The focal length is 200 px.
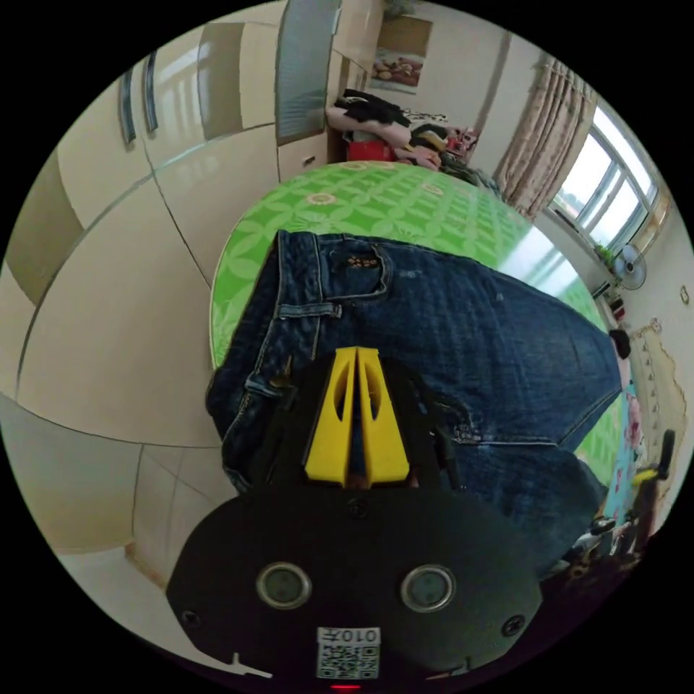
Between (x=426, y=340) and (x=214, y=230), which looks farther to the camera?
(x=214, y=230)

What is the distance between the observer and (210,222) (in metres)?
0.38

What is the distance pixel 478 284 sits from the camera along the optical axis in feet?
0.75

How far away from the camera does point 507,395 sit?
170 mm

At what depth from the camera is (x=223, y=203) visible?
38.8 centimetres

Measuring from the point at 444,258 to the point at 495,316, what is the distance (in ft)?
0.33

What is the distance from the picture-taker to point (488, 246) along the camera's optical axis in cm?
30.2

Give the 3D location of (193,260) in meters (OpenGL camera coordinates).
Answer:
(-0.384, 0.231, -0.384)

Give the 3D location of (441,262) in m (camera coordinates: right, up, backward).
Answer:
(0.120, 0.119, -0.234)

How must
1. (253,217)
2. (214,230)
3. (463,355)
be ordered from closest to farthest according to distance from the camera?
1. (463,355)
2. (253,217)
3. (214,230)

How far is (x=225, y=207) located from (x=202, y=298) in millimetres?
262

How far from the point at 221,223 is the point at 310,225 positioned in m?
0.36

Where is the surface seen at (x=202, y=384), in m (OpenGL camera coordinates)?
(-0.479, -0.097, -0.559)

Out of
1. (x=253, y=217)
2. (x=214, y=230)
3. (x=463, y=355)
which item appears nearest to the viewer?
(x=463, y=355)

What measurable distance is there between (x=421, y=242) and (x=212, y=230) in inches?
20.01

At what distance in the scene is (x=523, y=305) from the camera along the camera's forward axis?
23.0 cm

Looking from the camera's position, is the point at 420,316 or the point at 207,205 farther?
the point at 207,205

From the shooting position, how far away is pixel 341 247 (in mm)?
228

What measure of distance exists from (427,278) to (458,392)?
13.2 cm

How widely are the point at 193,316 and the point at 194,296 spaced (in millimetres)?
58

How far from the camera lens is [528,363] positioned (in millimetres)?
188

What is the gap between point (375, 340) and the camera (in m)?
0.18

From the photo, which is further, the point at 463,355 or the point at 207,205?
the point at 207,205
